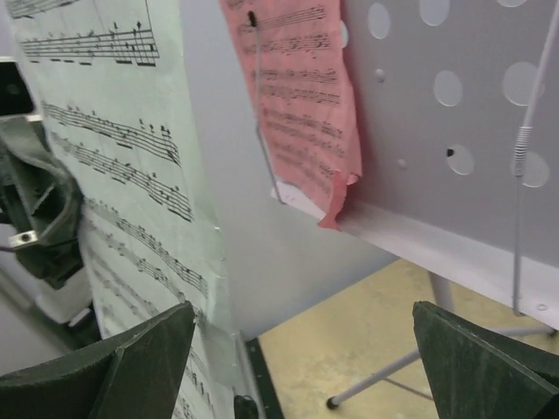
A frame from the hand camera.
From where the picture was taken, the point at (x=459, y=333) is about 9.7 cm away.
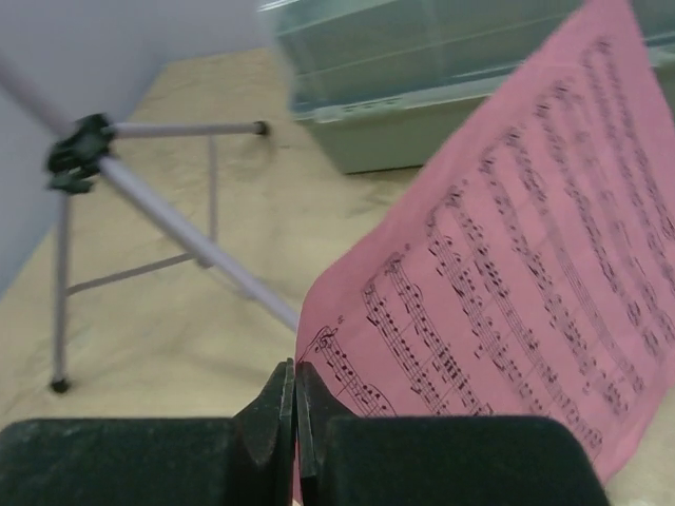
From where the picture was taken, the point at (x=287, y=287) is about 47.6 cm away.
